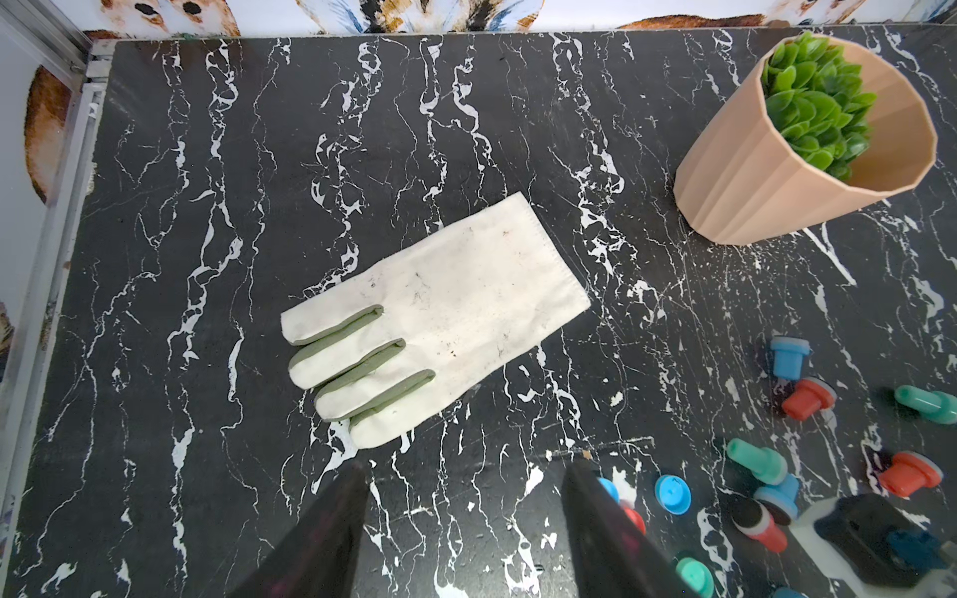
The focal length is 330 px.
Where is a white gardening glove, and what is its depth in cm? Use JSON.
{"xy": [460, 302], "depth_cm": 30.3}
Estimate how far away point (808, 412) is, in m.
0.291
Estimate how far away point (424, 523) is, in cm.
26.1
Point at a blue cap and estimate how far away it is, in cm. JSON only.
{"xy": [673, 493], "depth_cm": 27.7}
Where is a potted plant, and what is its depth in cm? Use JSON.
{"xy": [762, 181], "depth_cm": 25.8}
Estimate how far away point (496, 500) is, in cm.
27.0
